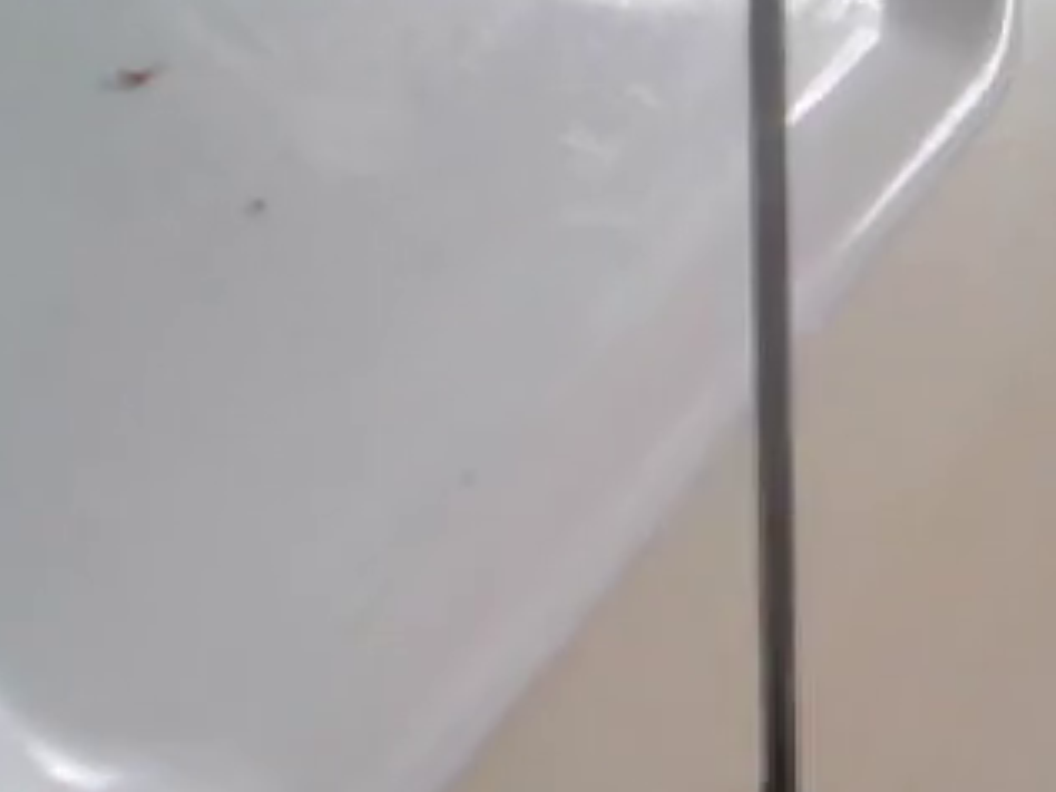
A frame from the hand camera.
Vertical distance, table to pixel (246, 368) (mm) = 0
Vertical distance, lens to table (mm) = 154
